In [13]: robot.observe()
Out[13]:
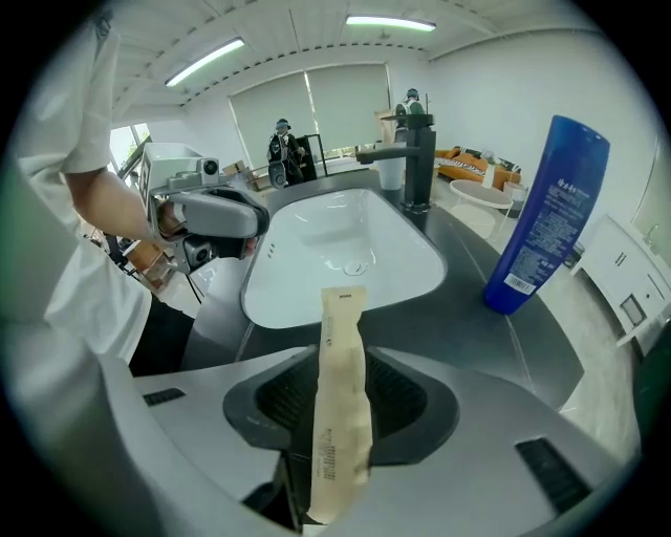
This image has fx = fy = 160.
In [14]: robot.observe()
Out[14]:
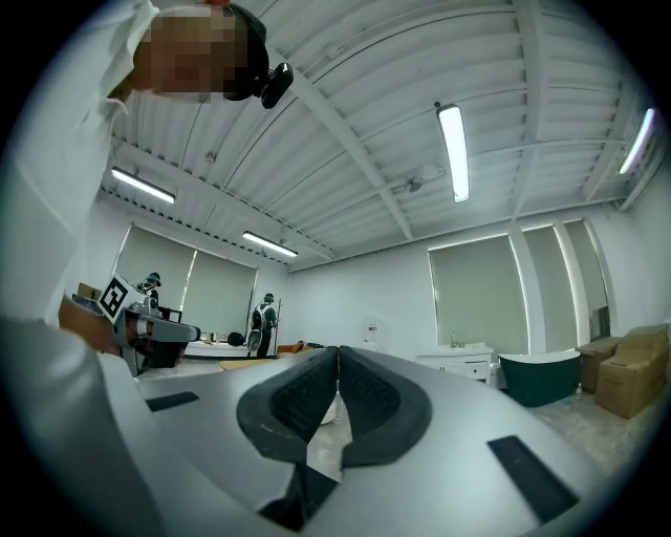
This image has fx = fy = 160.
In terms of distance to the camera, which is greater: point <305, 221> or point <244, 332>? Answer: point <244, 332>
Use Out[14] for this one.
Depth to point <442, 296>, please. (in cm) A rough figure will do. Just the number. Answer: 250
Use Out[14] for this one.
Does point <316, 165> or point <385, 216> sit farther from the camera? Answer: point <385, 216>
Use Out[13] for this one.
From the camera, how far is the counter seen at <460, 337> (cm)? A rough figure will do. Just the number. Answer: 14
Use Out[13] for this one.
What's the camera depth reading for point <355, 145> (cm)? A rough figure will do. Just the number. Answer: 336
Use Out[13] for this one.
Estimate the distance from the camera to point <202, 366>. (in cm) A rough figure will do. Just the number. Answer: 16
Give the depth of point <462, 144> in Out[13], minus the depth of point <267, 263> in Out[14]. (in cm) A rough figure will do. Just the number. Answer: -244
